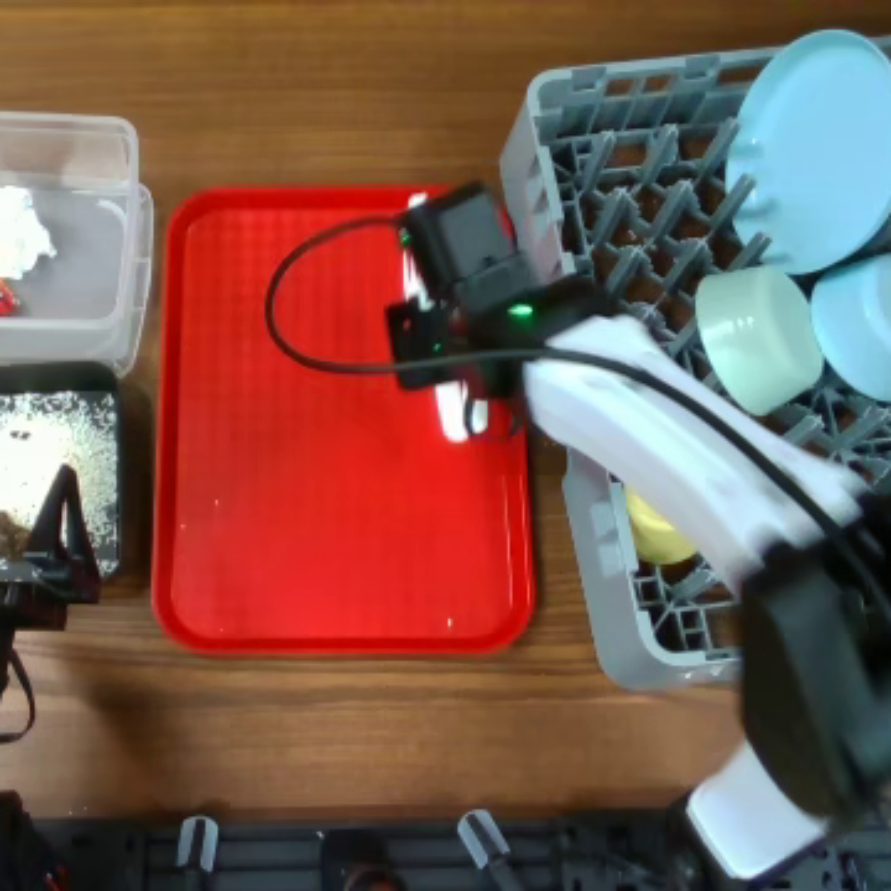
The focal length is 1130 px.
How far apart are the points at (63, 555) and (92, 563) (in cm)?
4.6
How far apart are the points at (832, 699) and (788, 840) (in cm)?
17.8
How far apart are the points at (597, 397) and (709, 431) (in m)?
0.061
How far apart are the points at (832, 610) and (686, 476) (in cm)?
9.0
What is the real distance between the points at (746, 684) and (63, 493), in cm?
42.0
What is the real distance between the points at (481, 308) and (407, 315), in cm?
12.7
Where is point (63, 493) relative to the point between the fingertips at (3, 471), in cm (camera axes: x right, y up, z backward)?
4.7, -1.3, 3.4
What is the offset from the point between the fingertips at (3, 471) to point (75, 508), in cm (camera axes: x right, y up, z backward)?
5.2, -2.4, 2.0
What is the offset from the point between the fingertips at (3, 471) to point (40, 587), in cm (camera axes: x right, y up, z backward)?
3.1, -7.4, 2.9
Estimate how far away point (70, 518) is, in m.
0.731
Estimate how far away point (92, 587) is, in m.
0.717
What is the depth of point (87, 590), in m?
0.710
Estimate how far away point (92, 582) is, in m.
0.717
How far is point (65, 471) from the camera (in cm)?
72.7
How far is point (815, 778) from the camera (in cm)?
46.4
